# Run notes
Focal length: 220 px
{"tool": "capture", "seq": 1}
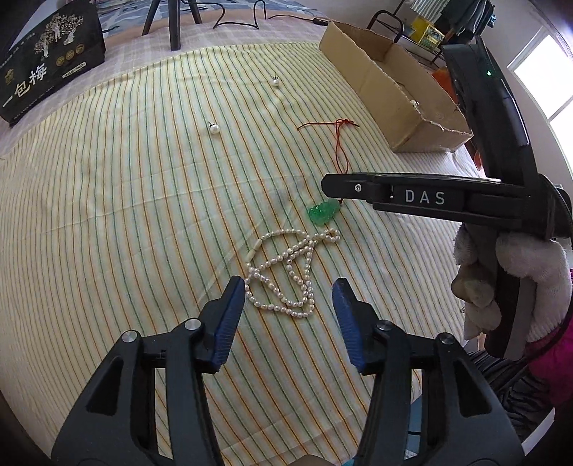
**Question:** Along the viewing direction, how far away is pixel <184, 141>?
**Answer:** 16.4 cm

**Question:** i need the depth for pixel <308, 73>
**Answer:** 24.6 cm

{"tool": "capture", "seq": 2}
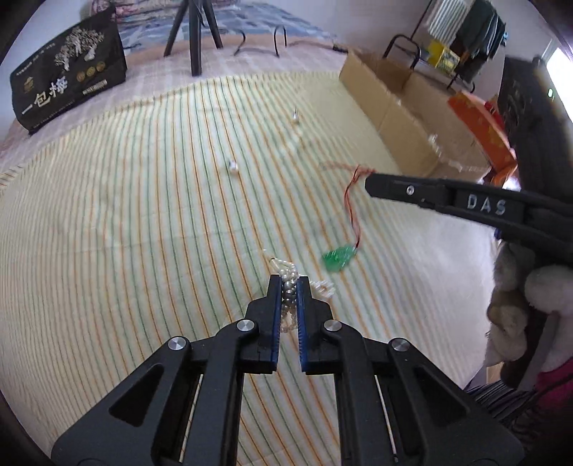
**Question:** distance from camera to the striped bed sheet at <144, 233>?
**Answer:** 14.7 cm

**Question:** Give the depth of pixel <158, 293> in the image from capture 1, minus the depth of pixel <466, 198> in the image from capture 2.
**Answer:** 5.0 cm

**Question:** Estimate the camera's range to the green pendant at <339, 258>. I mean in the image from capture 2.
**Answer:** 17.5 cm

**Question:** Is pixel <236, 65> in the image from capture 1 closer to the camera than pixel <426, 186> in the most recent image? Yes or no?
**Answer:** no

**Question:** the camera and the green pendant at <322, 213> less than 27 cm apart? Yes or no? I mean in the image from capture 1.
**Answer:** yes

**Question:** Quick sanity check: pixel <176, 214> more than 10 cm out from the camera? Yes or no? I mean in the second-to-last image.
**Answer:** yes

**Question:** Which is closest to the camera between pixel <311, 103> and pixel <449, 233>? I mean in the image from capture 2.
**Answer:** pixel <449, 233>

